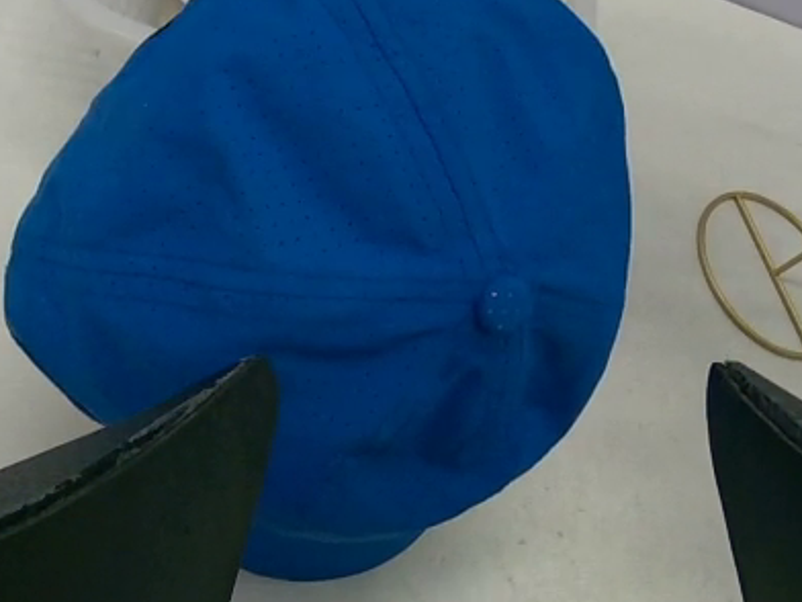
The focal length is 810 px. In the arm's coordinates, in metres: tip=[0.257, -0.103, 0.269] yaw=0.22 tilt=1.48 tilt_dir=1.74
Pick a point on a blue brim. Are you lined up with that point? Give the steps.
Blue brim: pixel (305, 557)
Going straight down, the gripper lands at: (349, 502)
Gap right in the picture ≈ 0.020 m, after correcting for the viewing angle (in raw pixels, the point is left of the landing spot)
Gap up in the picture ≈ 0.015 m, after correcting for the viewing angle (in raw pixels, the point is below the landing spot)
Picture right, in the arm's axes = (cos(yaw), sin(yaw)) = (cos(0.22), sin(0.22)) = (0.976, 0.218)
Picture up, in the arm's axes = (-sin(yaw), cos(yaw)) = (-0.218, 0.976)
Move = gap right * picture right + gap up * picture up = 0.020 * (0.976, 0.218) + 0.015 * (-0.218, 0.976) = (0.016, 0.019) m
New position = tip + move = (0.257, -0.103) + (0.016, 0.019) = (0.273, -0.084) m
Length of the move = sqrt(0.016^2 + 0.019^2) = 0.025 m
Lined up (within 0.02 m)? 0.025 >= 0.02, so no
